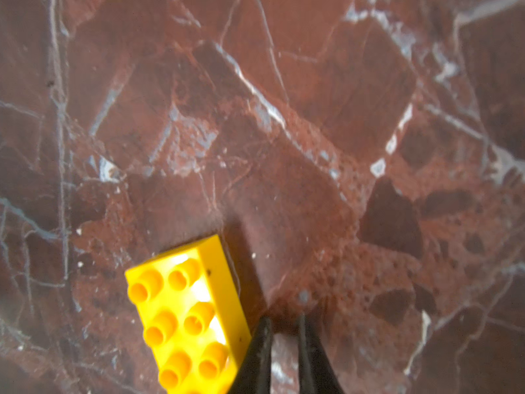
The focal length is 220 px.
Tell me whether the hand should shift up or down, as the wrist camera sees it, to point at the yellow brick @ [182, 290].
up
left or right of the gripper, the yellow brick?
left
